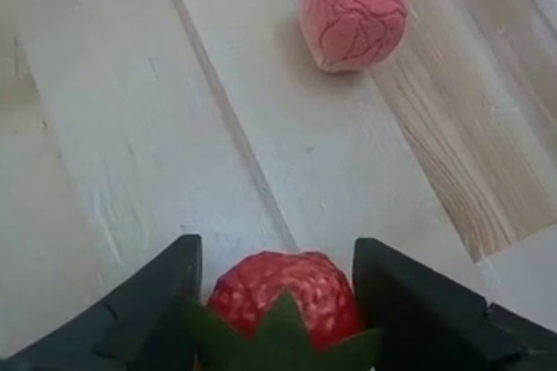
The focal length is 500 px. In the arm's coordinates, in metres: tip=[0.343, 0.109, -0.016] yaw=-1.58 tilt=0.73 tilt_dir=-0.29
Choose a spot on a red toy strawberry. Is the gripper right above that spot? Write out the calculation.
Red toy strawberry: pixel (287, 353)
Where the gripper would land: (279, 257)
Offset right in the picture ≈ -0.006 m
Offset up in the picture ≈ -0.020 m
Picture right, in the arm's axes = (cos(yaw), sin(yaw)) = (cos(-1.58), sin(-1.58)) = (-0.009, -1.000)
Picture up, in the arm's axes = (-sin(yaw), cos(yaw)) = (1.000, -0.009)
Move = offset right * picture right + offset up * picture up = -0.006 * (-0.009, -1.000) + (-0.020) * (1.000, -0.009) = (-0.020, 0.006) m
Target = tip + move = (0.343, 0.109) + (-0.020, 0.006) = (0.323, 0.115) m
Distance to move = sqrt((-0.020)^2 + 0.006^2) = 0.021 m
Lined up (within 0.02 m)? 0.021 >= 0.02, so no
